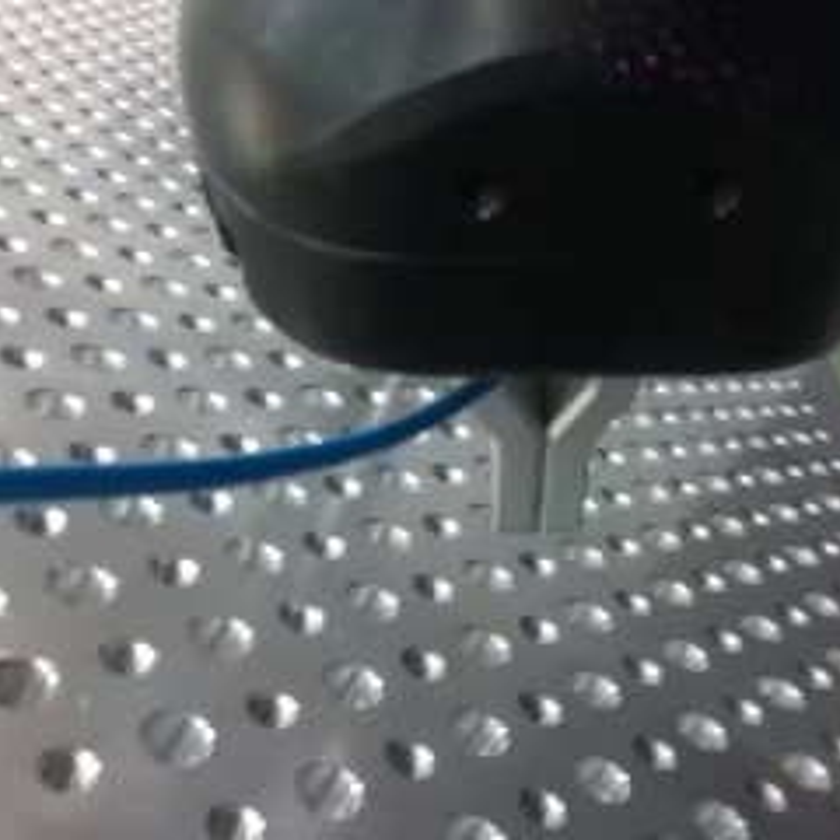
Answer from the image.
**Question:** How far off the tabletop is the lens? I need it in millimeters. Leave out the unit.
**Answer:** 99

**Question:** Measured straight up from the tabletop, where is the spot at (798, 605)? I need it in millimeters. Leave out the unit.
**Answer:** 0

